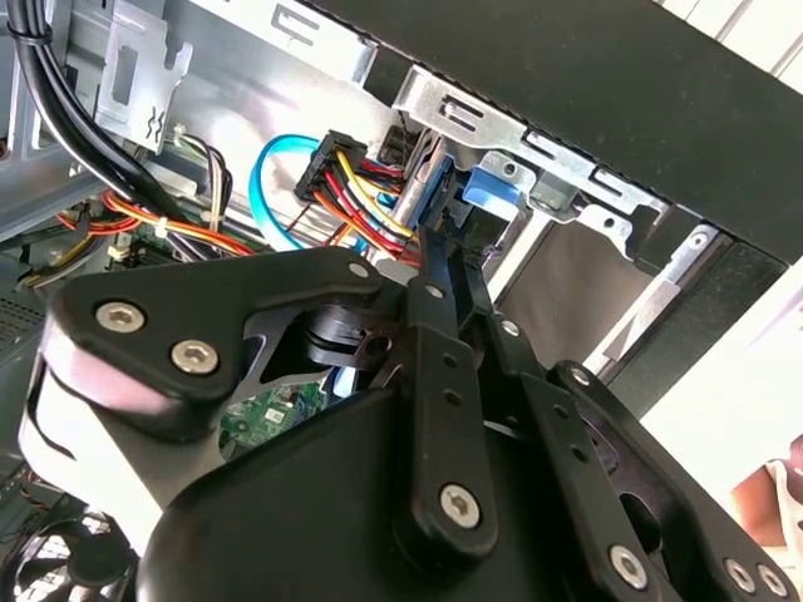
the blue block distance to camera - 6 in
